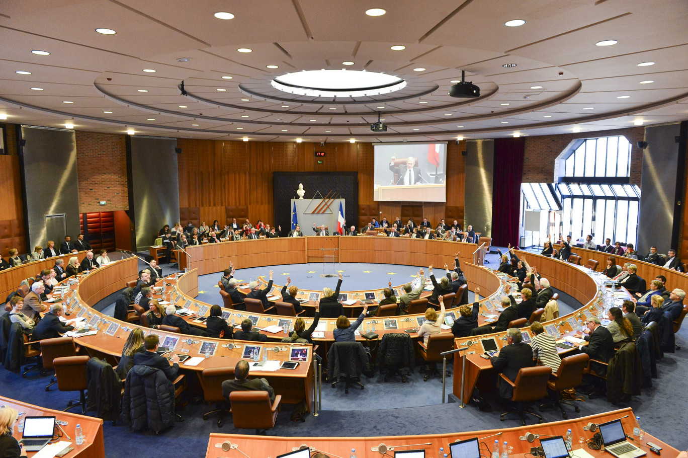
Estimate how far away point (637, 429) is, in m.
3.900
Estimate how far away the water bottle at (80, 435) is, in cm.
400.4
